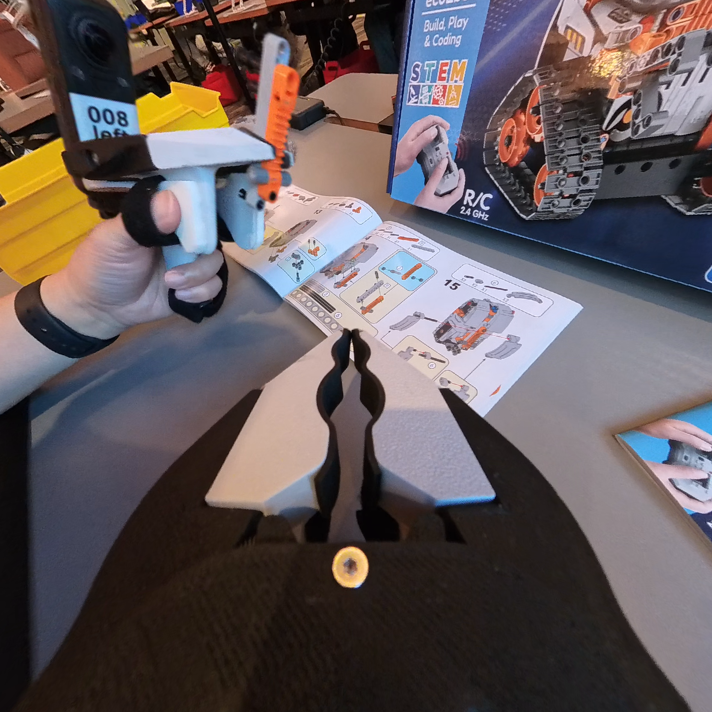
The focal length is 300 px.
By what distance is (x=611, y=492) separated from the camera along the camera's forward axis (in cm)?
13.7

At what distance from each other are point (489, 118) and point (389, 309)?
137mm

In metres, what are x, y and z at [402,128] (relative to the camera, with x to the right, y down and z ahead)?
(0.038, -0.183, 0.243)

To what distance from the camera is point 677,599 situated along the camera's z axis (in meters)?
0.114

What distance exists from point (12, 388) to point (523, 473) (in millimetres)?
343

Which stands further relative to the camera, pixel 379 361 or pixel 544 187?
pixel 544 187

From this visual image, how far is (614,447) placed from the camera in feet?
0.481

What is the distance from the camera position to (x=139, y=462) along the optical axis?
209 mm

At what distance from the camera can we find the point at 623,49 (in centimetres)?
14.4

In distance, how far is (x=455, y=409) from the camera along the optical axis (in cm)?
8.7

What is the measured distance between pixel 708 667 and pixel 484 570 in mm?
135

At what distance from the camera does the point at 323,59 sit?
2.120 meters

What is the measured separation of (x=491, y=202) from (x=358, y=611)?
0.245m

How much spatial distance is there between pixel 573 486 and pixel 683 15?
20.9 cm

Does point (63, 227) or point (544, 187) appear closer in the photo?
point (544, 187)

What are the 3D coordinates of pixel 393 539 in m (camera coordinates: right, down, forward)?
(0.019, 0.090, 0.147)

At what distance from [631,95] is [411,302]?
150 millimetres

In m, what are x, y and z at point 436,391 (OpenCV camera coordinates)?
(0.025, 0.011, 0.094)

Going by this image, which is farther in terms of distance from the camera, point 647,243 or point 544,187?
point 544,187

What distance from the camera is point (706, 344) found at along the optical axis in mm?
162

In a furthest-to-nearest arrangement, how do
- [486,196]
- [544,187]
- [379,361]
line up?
[486,196] → [544,187] → [379,361]

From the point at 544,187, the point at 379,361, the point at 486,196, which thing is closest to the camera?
the point at 379,361

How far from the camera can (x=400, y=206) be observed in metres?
0.307
